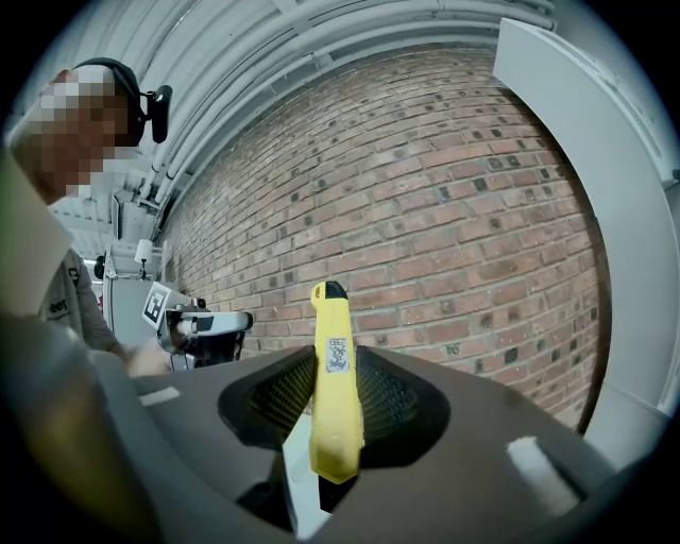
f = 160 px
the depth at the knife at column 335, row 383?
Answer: 9.9 centimetres.
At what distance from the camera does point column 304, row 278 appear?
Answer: 51.8 centimetres.
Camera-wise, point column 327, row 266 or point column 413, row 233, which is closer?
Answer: Point column 413, row 233.
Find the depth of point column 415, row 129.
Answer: 39.9 centimetres.
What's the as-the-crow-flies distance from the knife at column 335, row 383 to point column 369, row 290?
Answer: 34.8 centimetres.
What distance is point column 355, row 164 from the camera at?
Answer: 47.4 centimetres.
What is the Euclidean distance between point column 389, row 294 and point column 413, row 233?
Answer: 17.7 centimetres.
